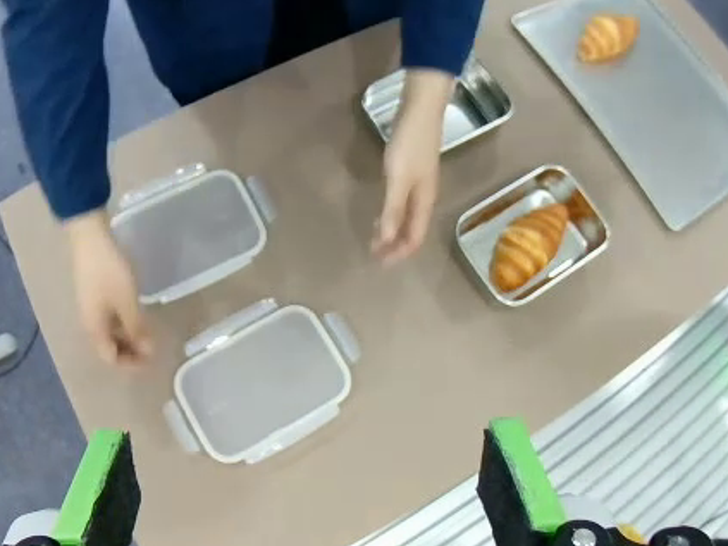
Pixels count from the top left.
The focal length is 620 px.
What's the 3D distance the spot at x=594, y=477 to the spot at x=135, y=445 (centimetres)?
My estimate is 63.4 centimetres.

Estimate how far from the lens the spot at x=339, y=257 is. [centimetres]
Somewhere near 76.4 centimetres.

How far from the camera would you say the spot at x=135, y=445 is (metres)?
It's about 0.669 metres away.

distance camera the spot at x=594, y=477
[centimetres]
Approximately 84.1 centimetres.

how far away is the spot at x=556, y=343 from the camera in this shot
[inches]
Around 29.7 inches.

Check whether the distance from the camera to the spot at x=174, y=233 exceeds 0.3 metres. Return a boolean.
True

